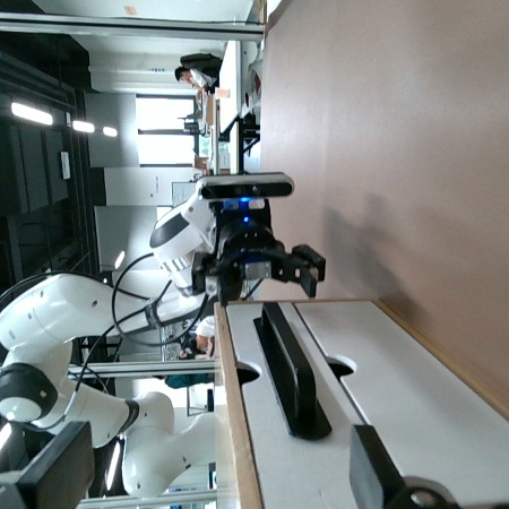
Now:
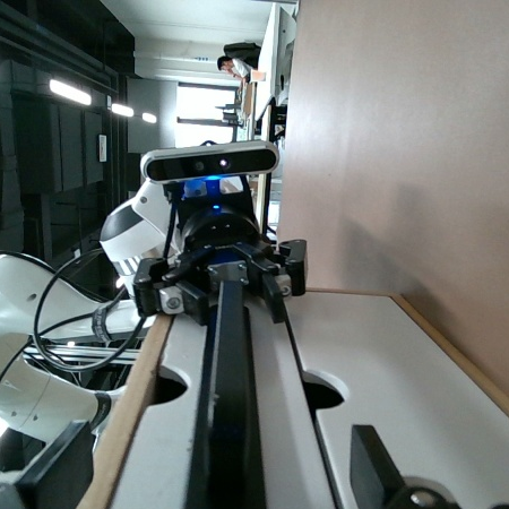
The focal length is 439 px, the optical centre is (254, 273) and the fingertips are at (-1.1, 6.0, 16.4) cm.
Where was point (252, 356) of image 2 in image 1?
[298, 342]
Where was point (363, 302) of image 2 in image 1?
[353, 306]
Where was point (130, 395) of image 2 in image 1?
[229, 378]
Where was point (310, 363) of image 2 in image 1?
[328, 350]
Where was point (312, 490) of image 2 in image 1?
[348, 415]
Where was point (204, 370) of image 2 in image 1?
[267, 360]
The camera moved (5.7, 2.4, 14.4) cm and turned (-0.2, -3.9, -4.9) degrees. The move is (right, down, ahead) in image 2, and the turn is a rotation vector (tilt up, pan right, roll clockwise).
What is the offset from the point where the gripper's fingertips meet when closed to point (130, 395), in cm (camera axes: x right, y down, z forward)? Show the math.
Same point in image 1: (229, 378)
Lens distortion: small
Without the rotation = (229, 378) rotated by (0.2, 3.9, 4.9) degrees = (250, 375)
Disparity in x = 250 - 130 = 120 px
Pixels from centre = 250 - 254 = -4 px
Depth = (focal length * move right - pixels from centre * move ahead) / disparity = (439 * 5.7 - (-4) * 14.4) / 120 = (2502.3 - (-57.6)) / 120 = 2559.9 / 120 = 21.3 cm
Right of the camera = (x - centre x) * depth / focal length = (130 - 254) * 21.3 / 439 = -6.0 cm
Down from the camera = (y - centre y) * depth / focal length = (395 - 273) * 21.3 / 439 = 5.9 cm
From the fingertips = (right, down, depth) - fingertips = (-6.0, 5.9, 21.3) - (-1.1, 6.0, 16.4) = (-4.9, -0.1, 4.9) cm
Between the fingers? no
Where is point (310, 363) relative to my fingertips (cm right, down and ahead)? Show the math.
Same point in image 1: (328, 350)
Lens distortion: small
Without the rotation = (328, 350) rotated by (0.2, 3.9, 4.9) degrees = (352, 357)
Disparity in x = 352 - 310 = 42 px
Pixels from centre = 352 - 254 = 98 px
Depth = (focal length * move right - pixels from centre * move ahead) / disparity = (439 * 5.7 - 98 * 14.4) / 42 = (2502.3 - 1411.2) / 42 = 1091.1 / 42 = 26.0 cm
Right of the camera = (x - centre x) * depth / focal length = (310 - 254) * 26.0 / 439 = 3.3 cm
Down from the camera = (y - centre y) * depth / focal length = (363 - 273) * 26.0 / 439 = 5.3 cm
From the fingertips = (right, down, depth) - fingertips = (3.3, 5.3, 26.0) - (-1.1, 6.0, 16.4) = (4.4, -0.7, 9.6) cm
Between the fingers? no
